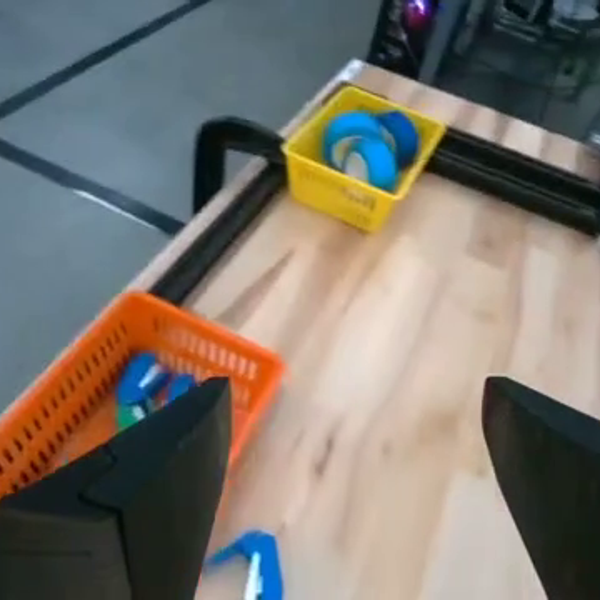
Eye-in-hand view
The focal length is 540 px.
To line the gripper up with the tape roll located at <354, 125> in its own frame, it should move 2.8 cm right and 4.1 cm up.
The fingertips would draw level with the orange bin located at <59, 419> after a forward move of 17.1 cm.
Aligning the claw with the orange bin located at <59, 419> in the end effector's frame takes 15.6 cm left and 11.2 cm down.
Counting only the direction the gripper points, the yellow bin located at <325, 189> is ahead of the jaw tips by 39.3 cm.
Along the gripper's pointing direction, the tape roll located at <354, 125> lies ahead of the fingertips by 43.8 cm.
